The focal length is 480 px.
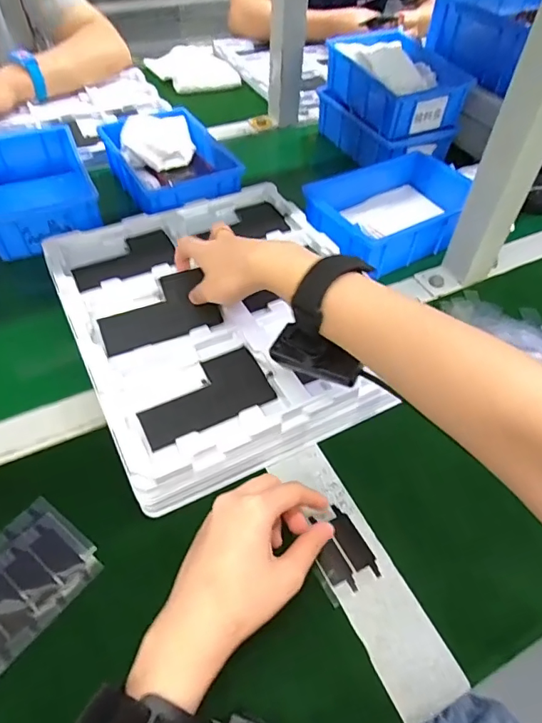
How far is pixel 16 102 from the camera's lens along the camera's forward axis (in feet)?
2.53

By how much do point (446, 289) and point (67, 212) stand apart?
0.45 meters

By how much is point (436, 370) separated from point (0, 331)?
1.734 feet

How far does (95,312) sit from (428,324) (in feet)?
0.99

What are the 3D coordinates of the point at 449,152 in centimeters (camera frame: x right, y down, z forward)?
(26.9, -31.5, 72.4)

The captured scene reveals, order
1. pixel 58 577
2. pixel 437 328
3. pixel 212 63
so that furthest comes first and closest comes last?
pixel 212 63 → pixel 58 577 → pixel 437 328

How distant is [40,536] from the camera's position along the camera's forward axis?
356 mm

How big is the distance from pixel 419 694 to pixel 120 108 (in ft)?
2.87

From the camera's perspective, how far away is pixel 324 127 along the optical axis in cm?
77.3

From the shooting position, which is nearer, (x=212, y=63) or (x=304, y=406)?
(x=304, y=406)

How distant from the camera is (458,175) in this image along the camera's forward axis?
61.4 cm

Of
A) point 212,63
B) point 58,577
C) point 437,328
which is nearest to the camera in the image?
point 437,328

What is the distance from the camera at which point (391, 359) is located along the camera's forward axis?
0.937ft

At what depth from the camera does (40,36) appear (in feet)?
2.92

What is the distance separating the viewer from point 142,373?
15.85 inches

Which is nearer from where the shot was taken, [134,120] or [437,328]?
[437,328]

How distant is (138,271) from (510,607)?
0.42 m

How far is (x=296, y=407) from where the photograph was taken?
378 millimetres

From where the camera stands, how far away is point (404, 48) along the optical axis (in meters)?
0.72

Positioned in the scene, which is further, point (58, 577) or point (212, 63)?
point (212, 63)

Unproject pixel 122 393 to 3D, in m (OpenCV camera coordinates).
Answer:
(-0.120, 0.026, 0.387)

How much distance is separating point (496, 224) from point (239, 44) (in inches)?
30.56

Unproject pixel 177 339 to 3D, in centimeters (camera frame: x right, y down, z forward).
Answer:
(-8.3, -1.9, 42.7)
